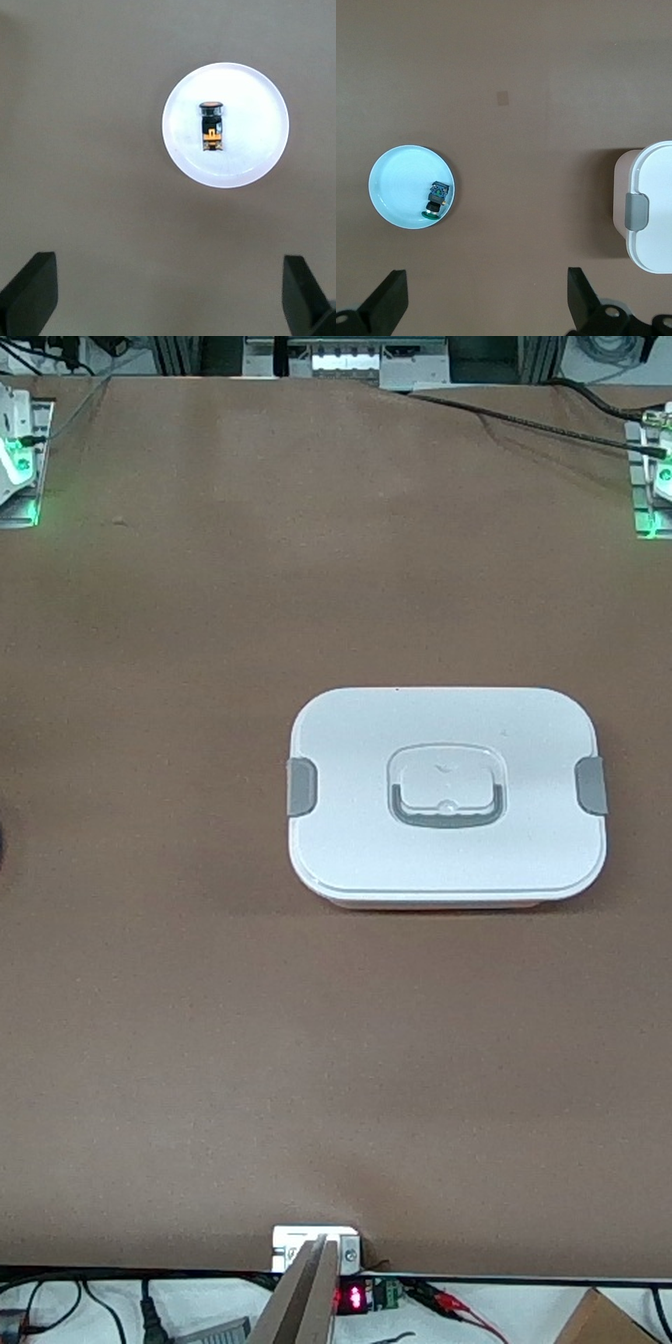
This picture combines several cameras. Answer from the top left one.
What planar move lines the claw up with the orange switch at (212, 126), no forward motion?

33 millimeters right and 12 millimeters up.

Depth of the pink plate at (255, 144) from the viewer?

The pink plate at (255, 144) sits about 578 millimeters away.

Where's the pink plate at (255, 144) relative to the claw, left or right?

From what I can see, right.

what depth is the orange switch at (212, 126) at

Estimated at 547 millimeters.

